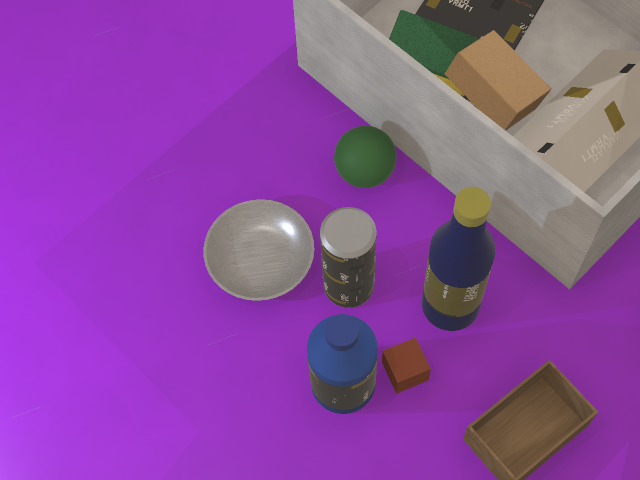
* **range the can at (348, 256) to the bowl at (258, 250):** 7 inches.
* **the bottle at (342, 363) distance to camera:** 38 inches.
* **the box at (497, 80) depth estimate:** 45 inches.
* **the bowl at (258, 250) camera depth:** 45 inches.
